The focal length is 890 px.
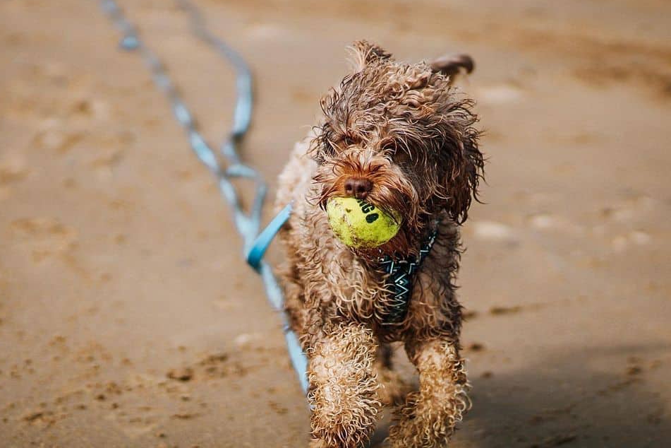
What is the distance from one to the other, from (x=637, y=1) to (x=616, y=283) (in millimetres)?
5946

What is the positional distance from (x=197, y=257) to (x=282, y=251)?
1.55 meters

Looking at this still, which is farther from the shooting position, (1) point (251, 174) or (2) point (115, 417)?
(1) point (251, 174)

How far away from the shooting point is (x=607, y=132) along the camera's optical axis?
844 cm

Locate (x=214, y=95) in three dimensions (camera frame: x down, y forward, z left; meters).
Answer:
(-1.28, 8.86, 1.20)

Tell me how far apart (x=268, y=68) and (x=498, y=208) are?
339 cm

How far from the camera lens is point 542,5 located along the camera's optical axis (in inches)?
434

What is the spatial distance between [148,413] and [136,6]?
23.7 feet

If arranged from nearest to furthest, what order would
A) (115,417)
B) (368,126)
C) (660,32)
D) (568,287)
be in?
(368,126), (115,417), (568,287), (660,32)

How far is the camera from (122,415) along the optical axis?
458cm

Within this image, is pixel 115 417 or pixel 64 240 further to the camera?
pixel 64 240

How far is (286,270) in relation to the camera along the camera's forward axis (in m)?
4.63

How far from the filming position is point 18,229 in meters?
6.54

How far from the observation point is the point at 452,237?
3.94 m

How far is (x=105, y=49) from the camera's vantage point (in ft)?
31.4

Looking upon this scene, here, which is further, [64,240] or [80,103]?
[80,103]

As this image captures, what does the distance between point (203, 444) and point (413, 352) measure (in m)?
1.17

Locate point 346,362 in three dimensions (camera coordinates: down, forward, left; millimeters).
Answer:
(581, 3733, -47)

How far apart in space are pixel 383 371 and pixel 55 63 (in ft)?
19.7

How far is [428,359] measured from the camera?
391 cm

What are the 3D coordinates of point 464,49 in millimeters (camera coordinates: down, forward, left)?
(-1908, 9732, -1416)

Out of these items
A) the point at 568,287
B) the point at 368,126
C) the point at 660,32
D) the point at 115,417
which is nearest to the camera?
the point at 368,126

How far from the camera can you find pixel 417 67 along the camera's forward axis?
3.77m
